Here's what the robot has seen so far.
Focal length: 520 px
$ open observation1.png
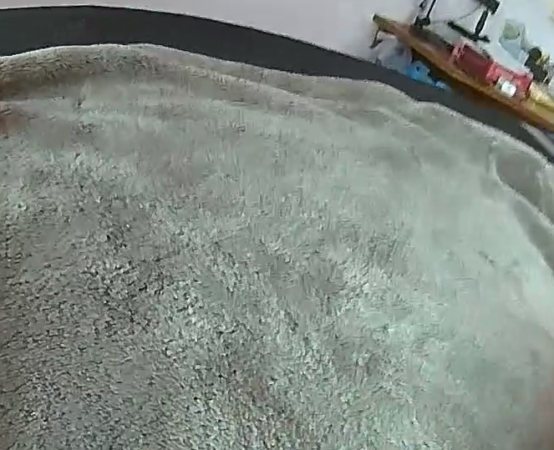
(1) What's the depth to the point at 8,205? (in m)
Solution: 0.169
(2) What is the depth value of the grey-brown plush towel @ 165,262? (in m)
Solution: 0.169
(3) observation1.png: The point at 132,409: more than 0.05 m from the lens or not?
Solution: Yep.
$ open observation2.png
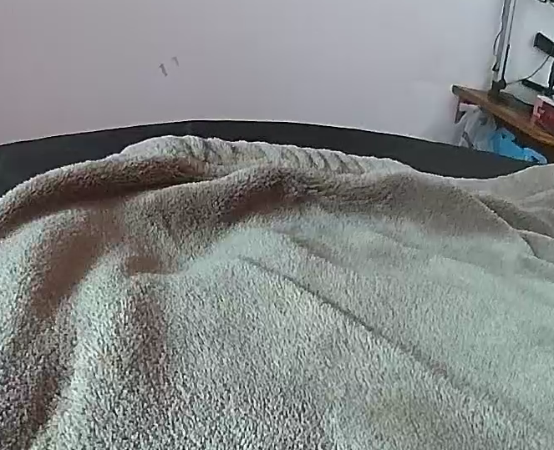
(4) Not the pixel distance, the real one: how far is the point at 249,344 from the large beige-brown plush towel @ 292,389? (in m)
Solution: 0.022
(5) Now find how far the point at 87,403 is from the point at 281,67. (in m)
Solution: 1.429
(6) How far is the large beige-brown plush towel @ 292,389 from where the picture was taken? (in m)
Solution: 0.148
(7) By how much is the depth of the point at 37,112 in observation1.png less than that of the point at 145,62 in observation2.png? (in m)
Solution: 1.141
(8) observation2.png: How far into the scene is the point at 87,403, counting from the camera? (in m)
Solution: 0.132
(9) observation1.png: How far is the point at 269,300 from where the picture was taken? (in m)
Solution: 0.170
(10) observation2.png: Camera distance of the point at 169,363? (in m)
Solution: 0.151
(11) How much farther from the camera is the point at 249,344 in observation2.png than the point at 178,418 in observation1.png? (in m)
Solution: 0.038
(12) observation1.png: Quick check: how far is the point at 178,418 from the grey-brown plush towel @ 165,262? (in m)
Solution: 0.059
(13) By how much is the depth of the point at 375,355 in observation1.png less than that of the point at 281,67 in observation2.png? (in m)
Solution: 1.296
